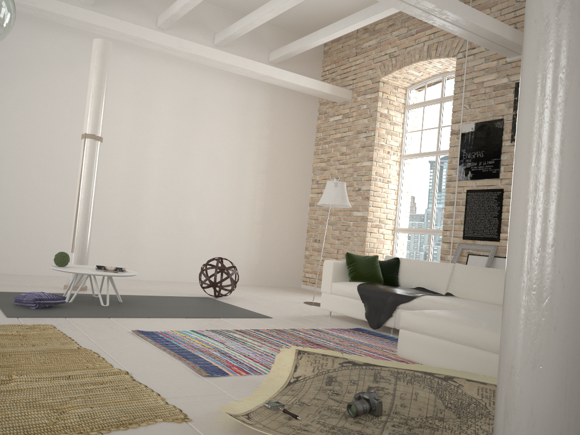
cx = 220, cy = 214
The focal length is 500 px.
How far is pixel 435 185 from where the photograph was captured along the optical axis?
813 cm

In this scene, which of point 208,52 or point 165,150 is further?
point 165,150

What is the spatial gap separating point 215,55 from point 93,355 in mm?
5648

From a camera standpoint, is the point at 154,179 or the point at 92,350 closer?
the point at 92,350

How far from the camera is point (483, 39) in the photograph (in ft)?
19.9

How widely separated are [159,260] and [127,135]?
6.85 feet

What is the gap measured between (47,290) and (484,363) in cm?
454

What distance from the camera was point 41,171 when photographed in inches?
289

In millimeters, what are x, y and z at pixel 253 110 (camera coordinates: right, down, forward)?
(597, -1892, 9123)

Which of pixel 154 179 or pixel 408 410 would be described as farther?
pixel 154 179

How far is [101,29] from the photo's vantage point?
695 centimetres

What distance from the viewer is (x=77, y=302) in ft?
17.0

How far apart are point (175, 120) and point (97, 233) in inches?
89.2

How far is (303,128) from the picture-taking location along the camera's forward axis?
9692 mm

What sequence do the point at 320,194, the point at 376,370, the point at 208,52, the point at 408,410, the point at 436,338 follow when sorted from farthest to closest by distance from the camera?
the point at 320,194, the point at 208,52, the point at 436,338, the point at 376,370, the point at 408,410

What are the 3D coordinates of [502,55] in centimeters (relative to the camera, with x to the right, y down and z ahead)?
(361, -205, 647)

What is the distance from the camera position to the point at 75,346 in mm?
3347

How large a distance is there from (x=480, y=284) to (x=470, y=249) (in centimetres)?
178

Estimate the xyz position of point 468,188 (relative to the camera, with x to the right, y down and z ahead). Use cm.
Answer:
(338, -36, 688)

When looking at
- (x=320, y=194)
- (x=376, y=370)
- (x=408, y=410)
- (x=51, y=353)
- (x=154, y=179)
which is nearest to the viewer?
(x=408, y=410)

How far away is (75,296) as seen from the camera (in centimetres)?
511

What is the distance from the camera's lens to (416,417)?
256 cm

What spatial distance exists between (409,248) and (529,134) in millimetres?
7391
